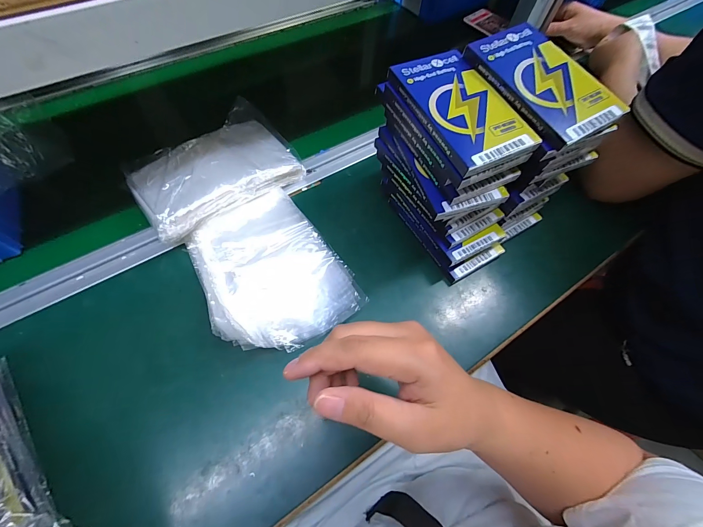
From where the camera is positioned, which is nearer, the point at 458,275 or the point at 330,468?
the point at 330,468

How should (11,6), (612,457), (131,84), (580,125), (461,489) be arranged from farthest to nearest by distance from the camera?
(131,84) → (461,489) → (580,125) → (612,457) → (11,6)

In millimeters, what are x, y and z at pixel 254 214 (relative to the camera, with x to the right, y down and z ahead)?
(-119, -61, 386)

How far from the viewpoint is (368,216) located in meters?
0.40

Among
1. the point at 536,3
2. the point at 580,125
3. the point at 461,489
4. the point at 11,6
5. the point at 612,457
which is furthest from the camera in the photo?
the point at 536,3

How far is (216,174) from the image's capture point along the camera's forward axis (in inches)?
14.29

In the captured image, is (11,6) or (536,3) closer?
(11,6)

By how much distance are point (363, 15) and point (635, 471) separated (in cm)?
79.3

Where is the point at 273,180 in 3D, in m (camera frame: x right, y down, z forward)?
(-0.097, -0.102, 0.390)

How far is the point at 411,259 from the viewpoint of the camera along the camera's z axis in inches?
14.94

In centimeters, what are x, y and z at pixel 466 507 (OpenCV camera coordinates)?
(11.3, 24.1, 31.0)

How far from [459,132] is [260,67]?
489 millimetres

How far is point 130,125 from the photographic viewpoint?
685 mm

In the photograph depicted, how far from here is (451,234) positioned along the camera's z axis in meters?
0.34

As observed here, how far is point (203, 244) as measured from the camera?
350 millimetres

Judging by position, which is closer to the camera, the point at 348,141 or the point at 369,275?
the point at 369,275

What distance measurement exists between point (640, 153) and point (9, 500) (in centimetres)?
61.2

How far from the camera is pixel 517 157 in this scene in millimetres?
273

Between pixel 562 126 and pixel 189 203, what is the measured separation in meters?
0.36

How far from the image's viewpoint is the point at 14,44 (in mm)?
203

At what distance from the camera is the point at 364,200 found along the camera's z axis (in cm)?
41.5

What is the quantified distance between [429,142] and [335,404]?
231 millimetres

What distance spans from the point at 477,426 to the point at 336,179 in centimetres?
33.1
